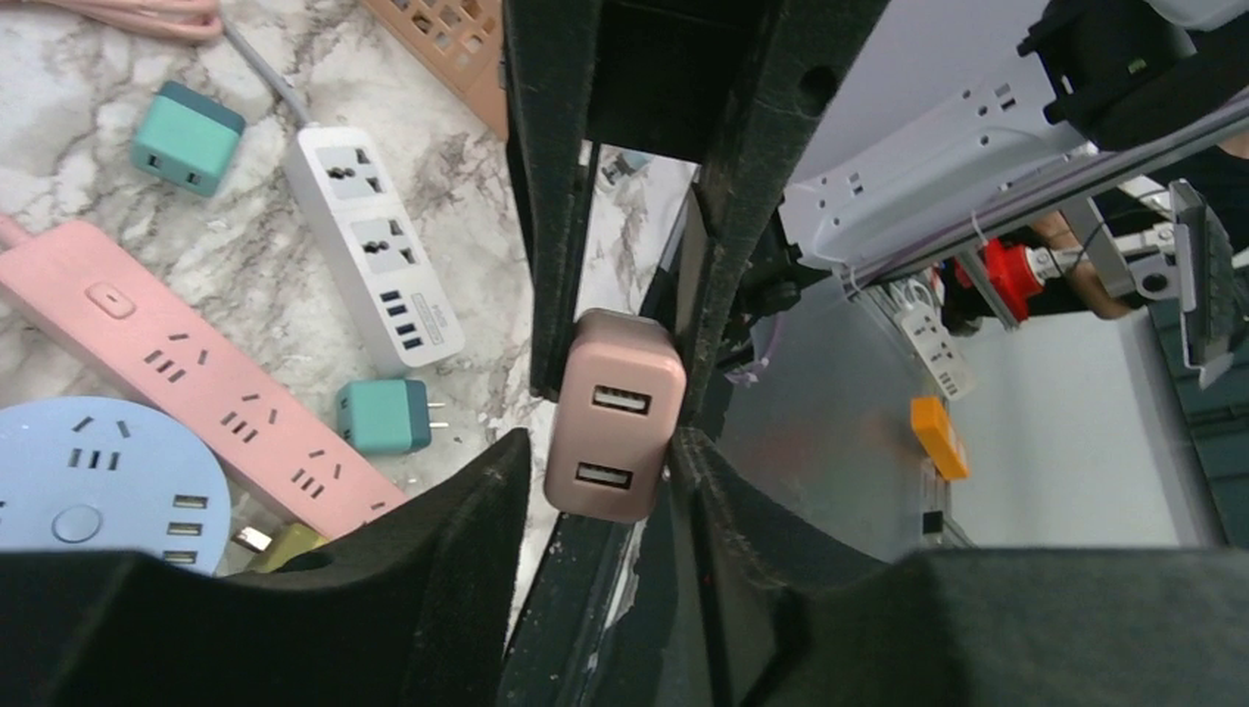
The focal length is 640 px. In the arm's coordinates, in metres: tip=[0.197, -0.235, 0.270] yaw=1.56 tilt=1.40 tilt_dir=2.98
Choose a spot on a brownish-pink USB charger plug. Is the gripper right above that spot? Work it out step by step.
Brownish-pink USB charger plug: at (622, 391)
Spot straight below the gripper: (599, 440)
Offset right in the picture ~ -0.006 m (measured parallel to the ground, though from here the point appears right of the landing spot)
Offset up in the picture ~ 0.006 m
Picture right, in the arm's axes = (cos(yaw), sin(yaw)) = (cos(1.56), sin(1.56)) = (0.011, 1.000)
Picture up, in the arm's axes = (-sin(yaw), cos(yaw)) = (-1.000, 0.011)
Move = offset right * picture right + offset up * picture up = -0.006 * (0.011, 1.000) + 0.006 * (-1.000, 0.011) = (-0.006, -0.006) m
Goal = tip + move = (0.197, -0.235) + (-0.006, -0.006) = (0.191, -0.241) m
Length of the move = sqrt((-0.006)**2 + (-0.006)**2) = 0.008 m
Lined up (within 0.02 m)? 0.008 < 0.02, so yes
